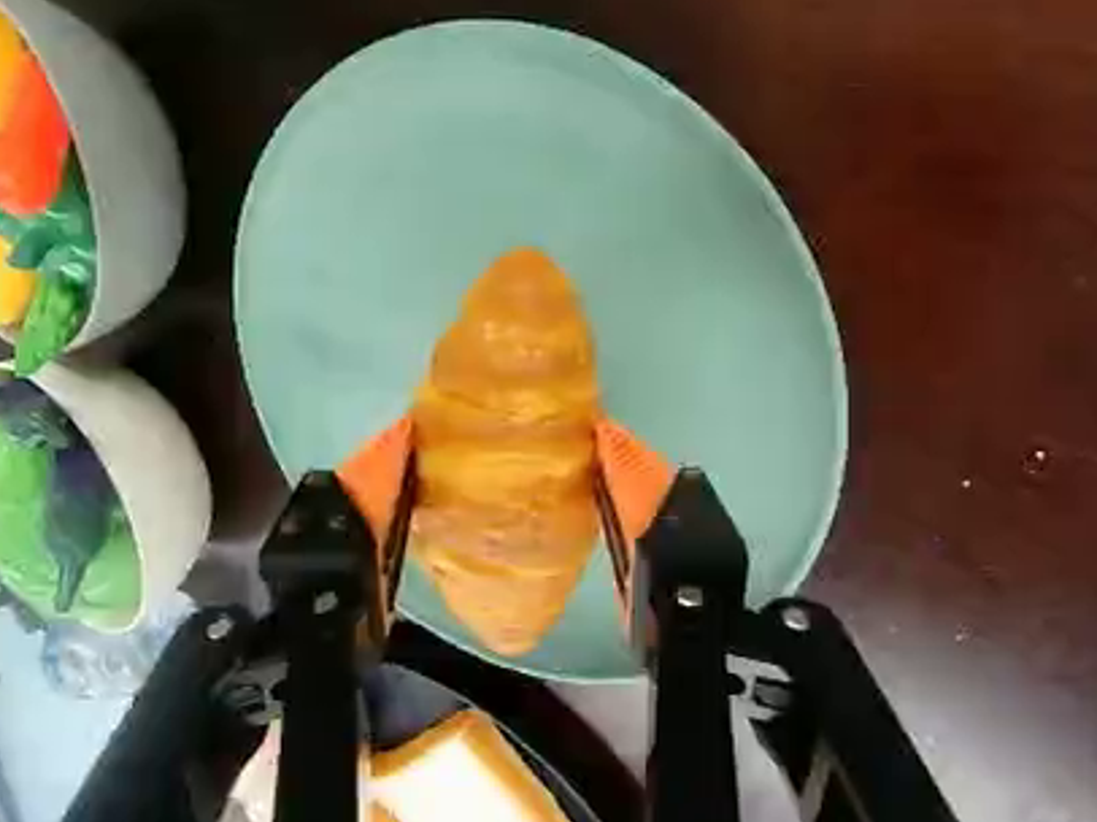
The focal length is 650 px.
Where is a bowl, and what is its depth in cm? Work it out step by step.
Position in the image: (149, 458)
Edge pixels: (106, 369), (161, 609)
Apparent size = sqrt((161 - 106)^2 + (609 - 369)^2) = 246 px
Real size: about 12.7 cm
Distance from the camera = focal length * real size / apparent size = 650 * 12.7 / 246 = 33.6 cm
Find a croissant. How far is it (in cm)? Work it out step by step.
Position in the image: (506, 409)
Edge pixels: (416, 449), (592, 453)
Apparent size = sqrt((592 - 416)^2 + (453 - 449)^2) = 176 px
Real size: about 5.0 cm
Distance from the camera = focal length * real size / apparent size = 650 * 5.0 / 176 = 18.5 cm
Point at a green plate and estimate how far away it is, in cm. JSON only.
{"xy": [474, 139], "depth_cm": 21.7}
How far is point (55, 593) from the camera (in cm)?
28.1
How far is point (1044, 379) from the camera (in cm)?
17.0
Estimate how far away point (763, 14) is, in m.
0.176
